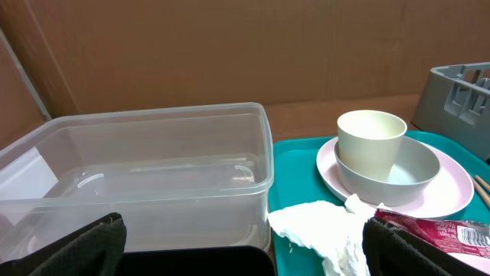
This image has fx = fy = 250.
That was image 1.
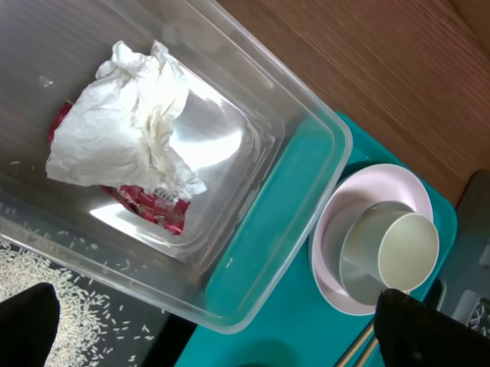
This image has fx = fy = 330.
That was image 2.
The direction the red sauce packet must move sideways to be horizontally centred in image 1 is left.
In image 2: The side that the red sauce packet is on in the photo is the left.
